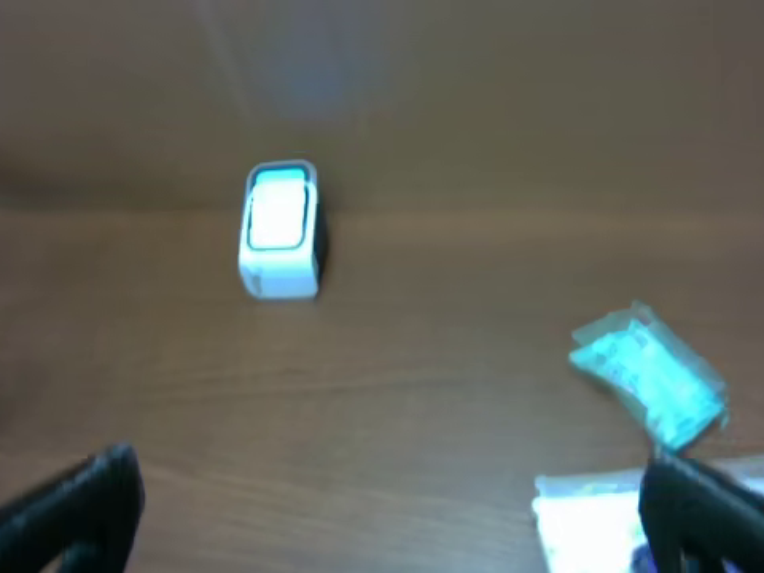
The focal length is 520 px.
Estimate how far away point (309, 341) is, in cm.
58.4
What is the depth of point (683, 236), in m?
0.601
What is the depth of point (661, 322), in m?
0.531
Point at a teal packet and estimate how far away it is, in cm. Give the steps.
Position in the image: (632, 352)
Opposite edges: (595, 321), (707, 427)
Size in the image = sqrt((707 - 595)^2 + (427 - 321)^2) = 154 px
Actual size: about 14.4 cm
Distance = focal length * actual size / size in the image = 520 * 14.4 / 154 = 48.6 cm
